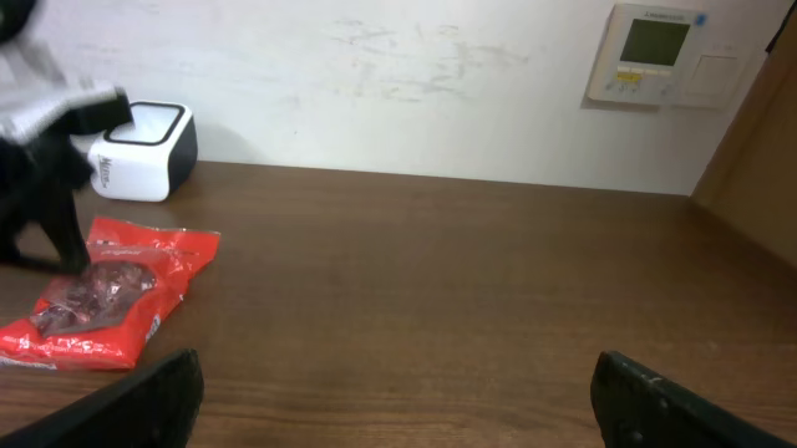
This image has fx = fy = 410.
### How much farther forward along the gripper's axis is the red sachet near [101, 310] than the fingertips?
16.6 centimeters.

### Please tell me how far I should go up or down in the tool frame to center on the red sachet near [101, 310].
Down: 10.9 centimeters.

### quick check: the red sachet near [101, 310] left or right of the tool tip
Left.

